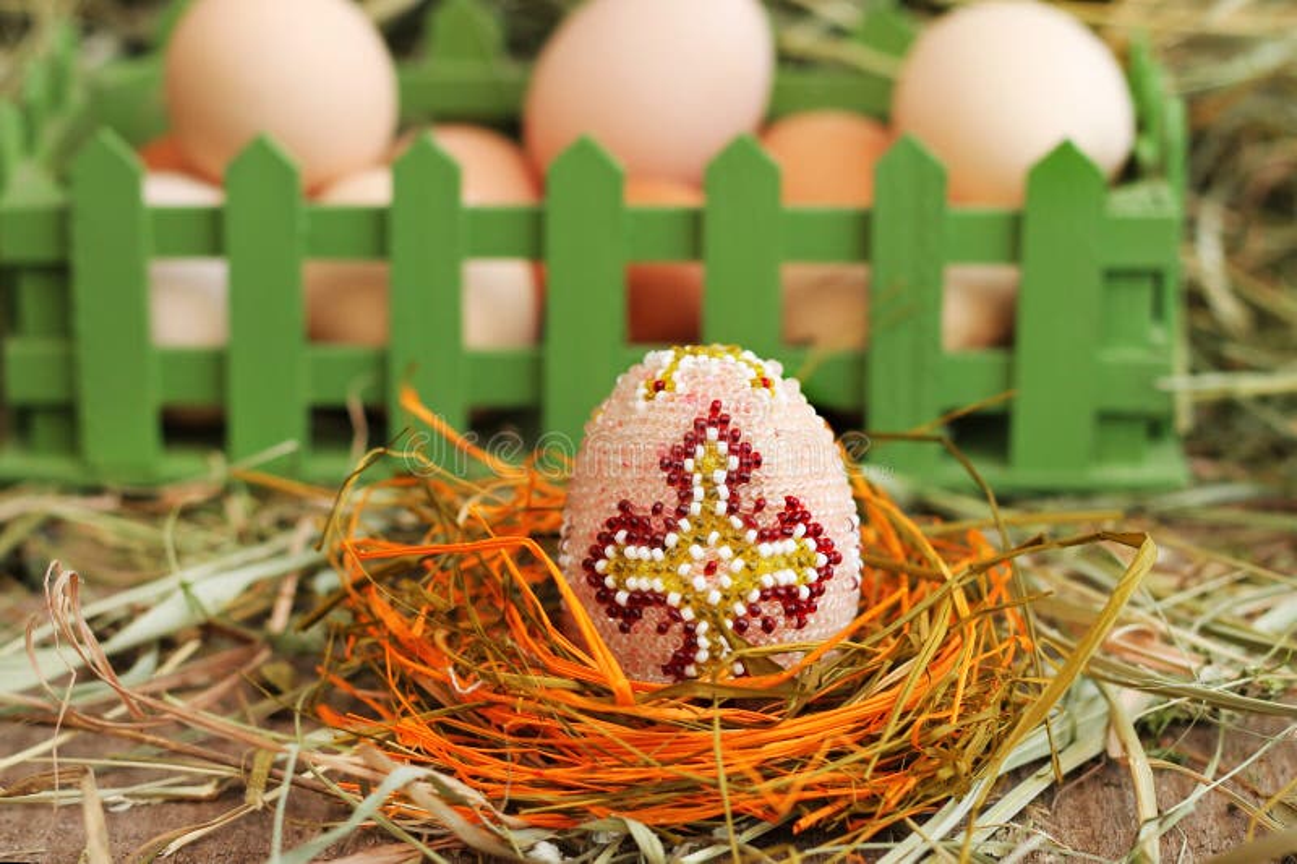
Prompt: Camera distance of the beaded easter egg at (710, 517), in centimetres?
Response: Approx. 33.7 cm.

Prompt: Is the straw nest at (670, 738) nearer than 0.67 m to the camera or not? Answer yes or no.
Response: Yes.

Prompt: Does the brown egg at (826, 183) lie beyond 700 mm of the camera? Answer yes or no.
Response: No.

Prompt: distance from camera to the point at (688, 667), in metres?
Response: Approx. 0.337 m.

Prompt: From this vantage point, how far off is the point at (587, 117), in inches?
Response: Approx. 19.8 in.

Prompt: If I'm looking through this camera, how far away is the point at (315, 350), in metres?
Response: Approx. 0.482 m.

